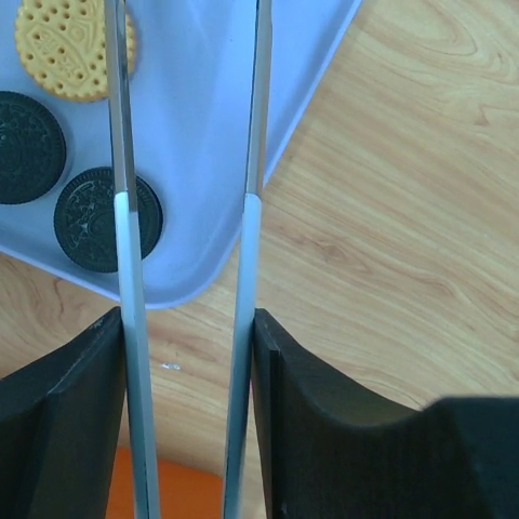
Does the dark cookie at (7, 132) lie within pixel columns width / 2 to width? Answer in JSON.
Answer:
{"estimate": "no"}
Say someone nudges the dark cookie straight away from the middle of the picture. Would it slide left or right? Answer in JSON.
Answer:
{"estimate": "left"}
